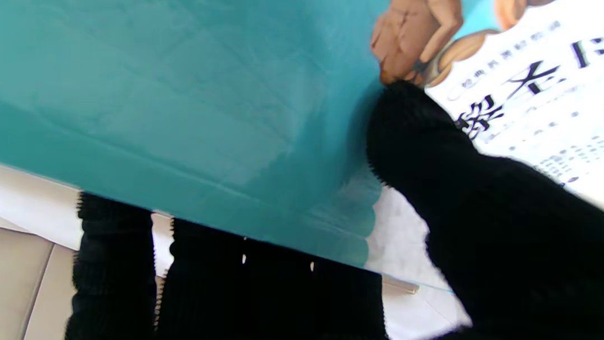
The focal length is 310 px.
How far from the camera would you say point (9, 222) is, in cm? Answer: about 35.7 cm
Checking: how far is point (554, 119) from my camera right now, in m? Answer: about 0.136 m
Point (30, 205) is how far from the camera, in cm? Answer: about 36.7 cm
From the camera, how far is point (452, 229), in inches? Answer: about 2.5 in
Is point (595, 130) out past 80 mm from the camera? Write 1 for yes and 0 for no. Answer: 1
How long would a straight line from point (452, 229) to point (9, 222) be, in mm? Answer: about 494 mm
